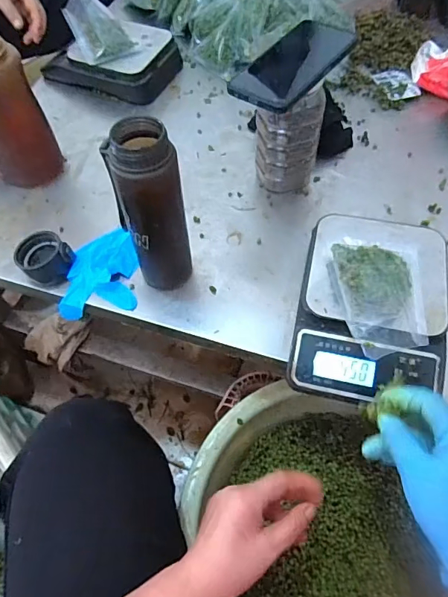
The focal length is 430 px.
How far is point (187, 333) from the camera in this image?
497 mm

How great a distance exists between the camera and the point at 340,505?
0.53 m

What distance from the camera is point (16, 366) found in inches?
35.31

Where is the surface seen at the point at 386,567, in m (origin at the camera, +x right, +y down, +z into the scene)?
(0.190, 0.314, 0.504)

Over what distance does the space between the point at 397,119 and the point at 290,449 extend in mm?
537

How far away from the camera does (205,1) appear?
78.2 centimetres

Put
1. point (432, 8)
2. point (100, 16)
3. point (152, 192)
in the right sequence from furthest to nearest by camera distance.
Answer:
point (432, 8)
point (100, 16)
point (152, 192)

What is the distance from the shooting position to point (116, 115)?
71.9cm

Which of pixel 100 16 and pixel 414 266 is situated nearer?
pixel 414 266

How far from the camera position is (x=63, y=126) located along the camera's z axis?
0.71 meters

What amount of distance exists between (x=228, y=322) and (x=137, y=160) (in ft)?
0.69

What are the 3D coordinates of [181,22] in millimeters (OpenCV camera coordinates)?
(-80, -528, 826)

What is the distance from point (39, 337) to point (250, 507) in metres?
0.54

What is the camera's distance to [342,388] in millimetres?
445

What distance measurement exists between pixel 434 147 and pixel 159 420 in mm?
697

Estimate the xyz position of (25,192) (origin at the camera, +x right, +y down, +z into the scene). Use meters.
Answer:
(-0.287, -0.154, 0.625)

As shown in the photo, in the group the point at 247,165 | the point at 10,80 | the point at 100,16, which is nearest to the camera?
the point at 10,80

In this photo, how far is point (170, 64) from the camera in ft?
2.50

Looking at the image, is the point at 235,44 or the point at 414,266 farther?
the point at 235,44

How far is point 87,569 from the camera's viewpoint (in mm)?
413

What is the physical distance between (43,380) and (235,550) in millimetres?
707

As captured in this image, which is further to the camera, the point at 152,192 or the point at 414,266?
the point at 414,266

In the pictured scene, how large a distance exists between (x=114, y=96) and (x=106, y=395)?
58.1 centimetres
